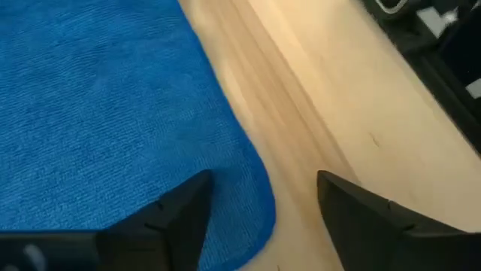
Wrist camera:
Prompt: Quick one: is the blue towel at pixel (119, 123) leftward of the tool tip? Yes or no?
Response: Yes

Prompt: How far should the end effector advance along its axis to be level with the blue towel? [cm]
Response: 1.9

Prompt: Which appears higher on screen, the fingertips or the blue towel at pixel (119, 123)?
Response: The blue towel at pixel (119, 123)

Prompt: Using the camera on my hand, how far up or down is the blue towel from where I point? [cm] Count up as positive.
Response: +2.1

